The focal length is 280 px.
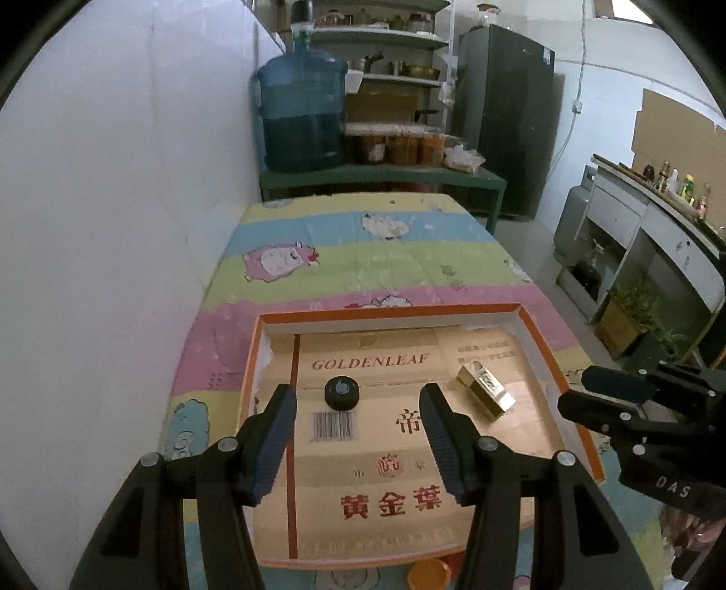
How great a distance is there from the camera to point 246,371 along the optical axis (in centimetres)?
22.3

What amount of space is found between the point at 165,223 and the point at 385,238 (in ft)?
1.11

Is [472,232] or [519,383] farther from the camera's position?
[472,232]

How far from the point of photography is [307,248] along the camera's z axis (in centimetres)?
42.9

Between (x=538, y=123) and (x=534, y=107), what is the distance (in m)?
0.14

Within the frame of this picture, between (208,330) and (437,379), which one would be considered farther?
(208,330)

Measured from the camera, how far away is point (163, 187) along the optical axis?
0.780 ft

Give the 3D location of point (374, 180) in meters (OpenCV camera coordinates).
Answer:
(0.044, -0.408, 0.767)

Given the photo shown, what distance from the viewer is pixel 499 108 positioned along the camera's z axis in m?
1.28

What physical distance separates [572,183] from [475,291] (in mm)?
1992

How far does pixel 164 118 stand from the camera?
0.20m

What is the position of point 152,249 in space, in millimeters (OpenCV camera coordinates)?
(-218, -70, 229)

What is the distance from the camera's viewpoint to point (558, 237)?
1.35m

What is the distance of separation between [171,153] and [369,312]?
314mm

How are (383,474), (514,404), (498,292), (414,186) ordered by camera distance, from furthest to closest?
1. (414,186)
2. (498,292)
3. (514,404)
4. (383,474)

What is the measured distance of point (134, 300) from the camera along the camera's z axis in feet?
0.65

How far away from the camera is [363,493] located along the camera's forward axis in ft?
0.59
